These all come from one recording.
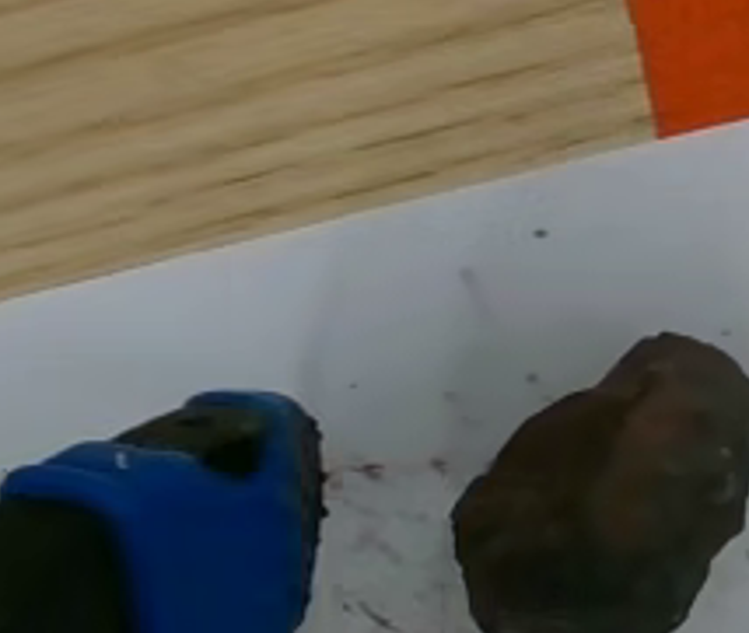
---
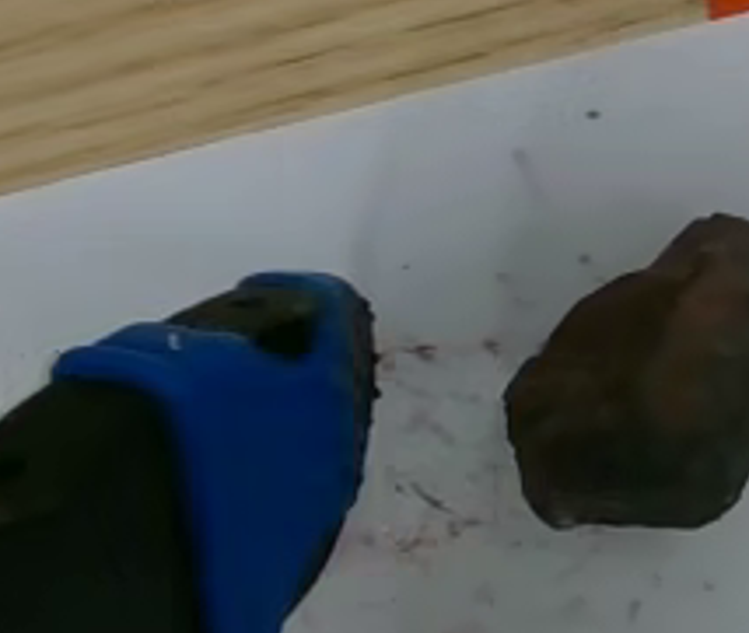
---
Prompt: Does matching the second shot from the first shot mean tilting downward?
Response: yes

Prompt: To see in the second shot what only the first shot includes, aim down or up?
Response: up

